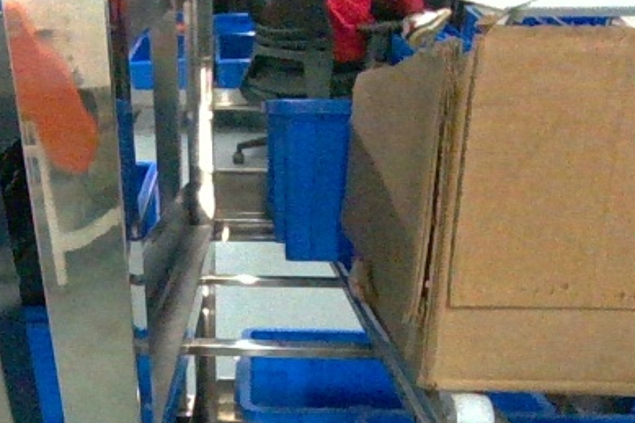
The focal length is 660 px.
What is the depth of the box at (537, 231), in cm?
35.3
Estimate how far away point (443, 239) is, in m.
0.359
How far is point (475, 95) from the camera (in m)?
0.327
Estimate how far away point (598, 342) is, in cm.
37.0
